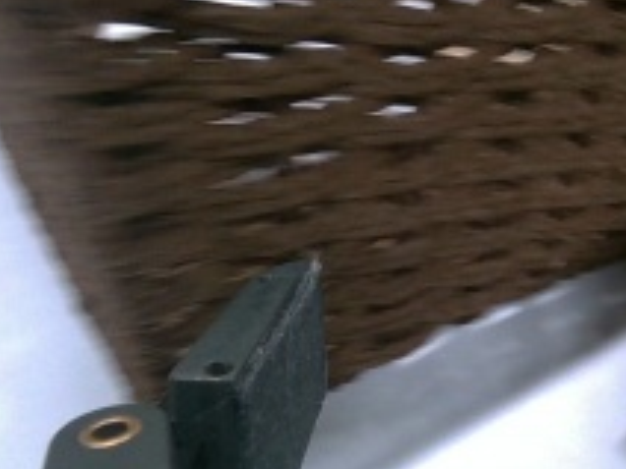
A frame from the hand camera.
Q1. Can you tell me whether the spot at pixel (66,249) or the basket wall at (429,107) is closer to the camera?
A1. The basket wall at (429,107).

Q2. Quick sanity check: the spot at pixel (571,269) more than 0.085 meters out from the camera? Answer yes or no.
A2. Yes.

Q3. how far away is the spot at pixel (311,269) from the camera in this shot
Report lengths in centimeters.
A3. Roughly 11.1 centimeters.

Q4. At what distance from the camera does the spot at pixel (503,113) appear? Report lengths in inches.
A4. Roughly 5.4 inches.

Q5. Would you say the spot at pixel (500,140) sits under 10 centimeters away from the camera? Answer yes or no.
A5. No.

